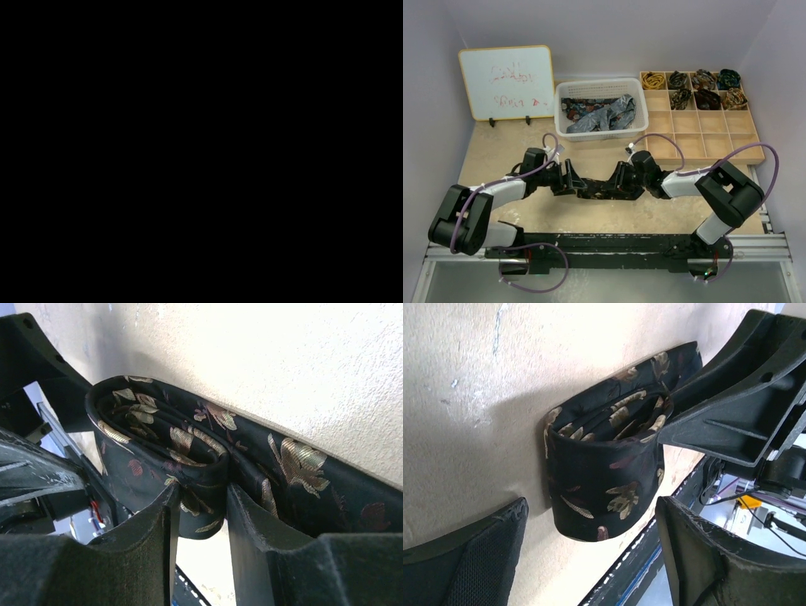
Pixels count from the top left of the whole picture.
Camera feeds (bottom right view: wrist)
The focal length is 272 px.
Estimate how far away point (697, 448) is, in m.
0.201
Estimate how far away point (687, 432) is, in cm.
19.6
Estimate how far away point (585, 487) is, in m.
0.144
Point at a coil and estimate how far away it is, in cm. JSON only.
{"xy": [604, 473], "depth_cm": 14.0}
